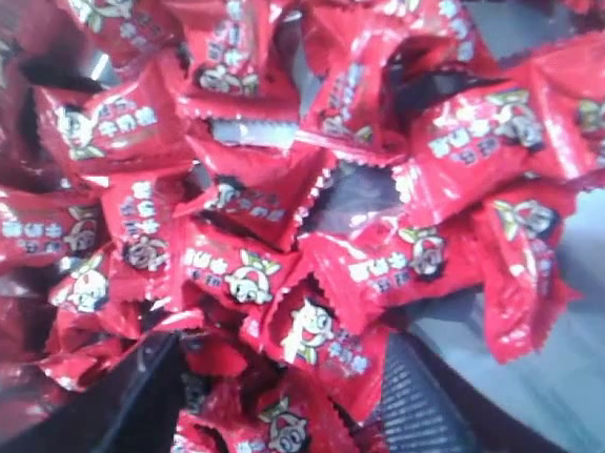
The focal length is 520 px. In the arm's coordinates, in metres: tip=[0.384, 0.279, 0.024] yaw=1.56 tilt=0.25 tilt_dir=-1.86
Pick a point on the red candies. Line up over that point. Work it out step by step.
Red candies: pixel (256, 279)
Where the gripper would land: (297, 339)
Error right in the picture ~ -0.011 m
Error up in the picture ~ 0.016 m
Picture right, in the arm's axes = (cos(yaw), sin(yaw)) = (cos(1.56), sin(1.56)) = (0.011, 1.000)
Picture up, in the arm's axes = (-sin(yaw), cos(yaw)) = (-1.000, 0.011)
Move = error right * picture right + error up * picture up = -0.011 * (0.011, 1.000) + 0.016 * (-1.000, 0.011) = (-0.016, -0.011) m
New position = tip + move = (0.384, 0.279) + (-0.016, -0.011) = (0.368, 0.268) m
Distance to move = sqrt((-0.016)**2 + (-0.011)**2) = 0.019 m
Lined up before moving (within 0.02 m)? 0.019 < 0.02, so yes
